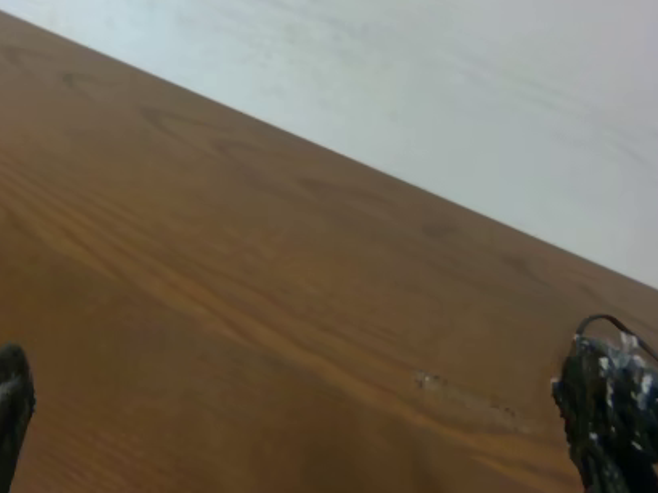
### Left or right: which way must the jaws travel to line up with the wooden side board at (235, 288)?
left

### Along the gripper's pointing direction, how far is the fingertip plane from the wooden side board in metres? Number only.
0.248

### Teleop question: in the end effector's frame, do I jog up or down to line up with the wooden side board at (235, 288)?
down

